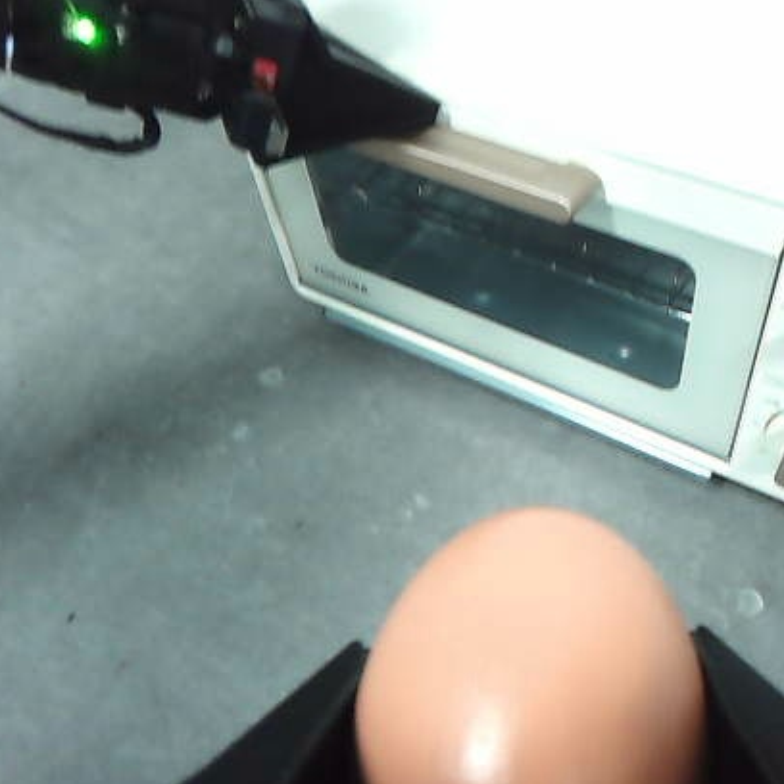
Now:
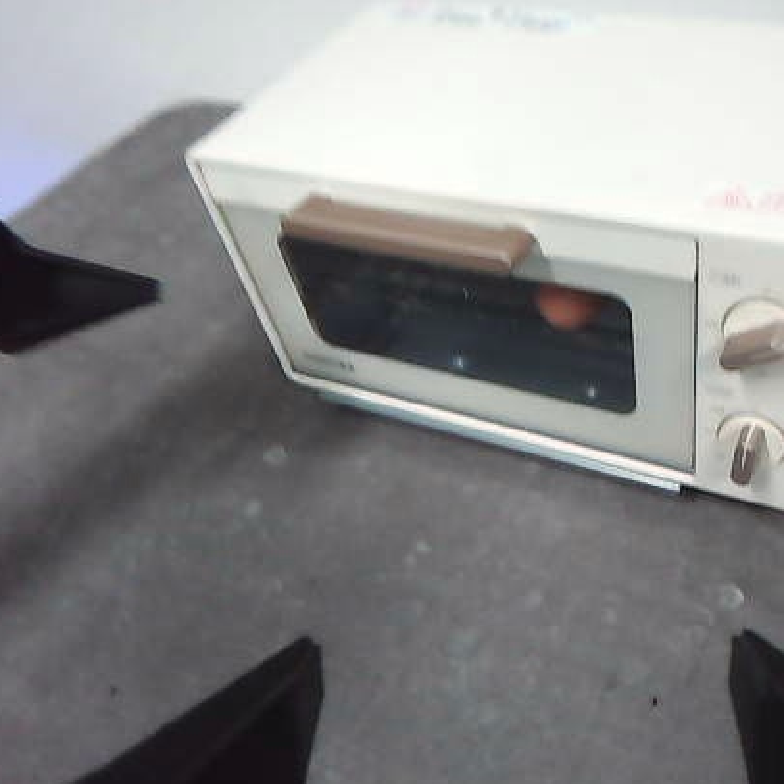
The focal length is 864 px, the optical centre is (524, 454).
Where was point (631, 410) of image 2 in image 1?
[672, 385]
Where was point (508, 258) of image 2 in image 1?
[568, 203]
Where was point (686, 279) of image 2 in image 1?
[769, 254]
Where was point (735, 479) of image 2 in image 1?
[777, 480]
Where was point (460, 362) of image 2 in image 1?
[485, 300]
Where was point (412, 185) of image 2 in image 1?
[465, 99]
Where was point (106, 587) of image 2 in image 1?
[72, 498]
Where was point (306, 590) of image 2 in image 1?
[290, 532]
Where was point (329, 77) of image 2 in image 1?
out of view
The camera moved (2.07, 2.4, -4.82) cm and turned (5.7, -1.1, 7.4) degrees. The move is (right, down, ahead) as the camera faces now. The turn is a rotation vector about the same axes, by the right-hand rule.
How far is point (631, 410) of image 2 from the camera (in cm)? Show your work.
In image 1: (672, 385)
Lens distortion: small
Without the rotation = (672, 385) rotated by (-5.7, 1.1, -7.4) degrees = (684, 451)
Parallax in x = 684 - 631 = 53 px
Pixels from centre = 684 - 524 = 160 px
Depth = (focal length · move right - pixels from centre · move ahead) / parallax = (864 · 2.07 - 160 · (-4.82)) / 53 = (1788.48 - (-771.2)) / 53 = 2559.68 / 53 = 48.3 cm
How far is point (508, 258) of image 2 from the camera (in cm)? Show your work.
In image 1: (568, 203)
Lens distortion: small
Without the rotation = (568, 203) rotated by (-5.7, 1.1, -7.4) degrees = (557, 289)
Parallax in x = 557 - 508 = 49 px
Pixels from centre = 557 - 524 = 33 px
Depth = (focal length · move right - pixels from centre · move ahead) / parallax = (864 · 2.07 - 33 · (-4.82)) / 49 = (1788.48 - (-159.06)) / 49 = 1947.54 / 49 = 39.7 cm
